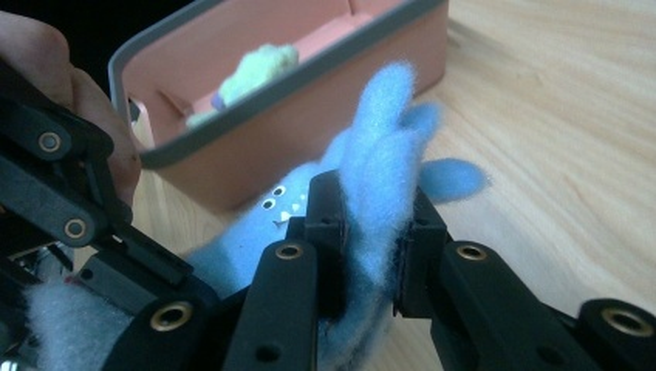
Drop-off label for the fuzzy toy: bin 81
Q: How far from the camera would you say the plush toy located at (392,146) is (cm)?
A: 8.0 centimeters
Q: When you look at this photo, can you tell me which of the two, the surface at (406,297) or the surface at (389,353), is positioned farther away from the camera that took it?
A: The surface at (389,353)
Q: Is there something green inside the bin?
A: Yes, there is.
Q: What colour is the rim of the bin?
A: Grey.
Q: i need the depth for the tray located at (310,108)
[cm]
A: 24.1 centimeters
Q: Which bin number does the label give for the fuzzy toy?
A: The label says the fuzzy toy goes in bin 81.
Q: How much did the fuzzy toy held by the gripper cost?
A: I can't tell its price from the photo.
